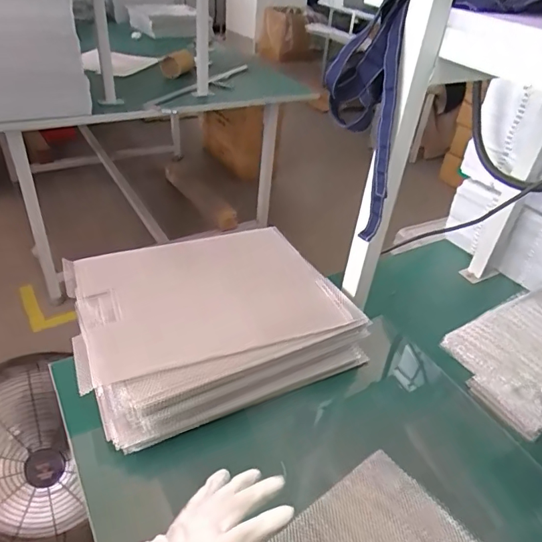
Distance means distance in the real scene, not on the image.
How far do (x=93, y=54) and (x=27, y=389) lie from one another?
4.645ft

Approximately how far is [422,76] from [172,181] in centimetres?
233.4

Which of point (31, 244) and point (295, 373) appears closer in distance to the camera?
point (295, 373)

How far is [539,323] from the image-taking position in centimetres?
58.6

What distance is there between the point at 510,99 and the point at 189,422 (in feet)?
2.377

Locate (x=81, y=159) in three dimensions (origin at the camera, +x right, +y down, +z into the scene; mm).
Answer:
(-1008, -594, 2453)

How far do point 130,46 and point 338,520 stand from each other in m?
2.185

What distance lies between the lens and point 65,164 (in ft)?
8.008

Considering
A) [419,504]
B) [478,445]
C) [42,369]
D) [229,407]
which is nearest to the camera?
[419,504]

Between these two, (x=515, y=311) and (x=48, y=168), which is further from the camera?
(x=48, y=168)

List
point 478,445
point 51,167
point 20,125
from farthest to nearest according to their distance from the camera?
point 51,167 → point 20,125 → point 478,445

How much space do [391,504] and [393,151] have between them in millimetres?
408

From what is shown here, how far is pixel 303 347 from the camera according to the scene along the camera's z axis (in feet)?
1.997

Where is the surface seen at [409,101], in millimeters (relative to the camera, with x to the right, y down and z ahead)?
(156, -191, 519)

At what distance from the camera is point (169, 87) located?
5.277ft

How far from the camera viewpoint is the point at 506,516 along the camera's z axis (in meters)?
0.626

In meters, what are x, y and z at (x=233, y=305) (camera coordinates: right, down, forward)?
(-0.057, 0.053, 0.710)

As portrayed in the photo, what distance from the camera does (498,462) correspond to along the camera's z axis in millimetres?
639

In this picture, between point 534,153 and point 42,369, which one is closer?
point 534,153

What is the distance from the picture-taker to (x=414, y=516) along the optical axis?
513 mm

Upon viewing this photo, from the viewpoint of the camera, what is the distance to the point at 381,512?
513 mm

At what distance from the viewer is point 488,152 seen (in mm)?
812

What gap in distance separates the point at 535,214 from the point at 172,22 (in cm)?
184.7
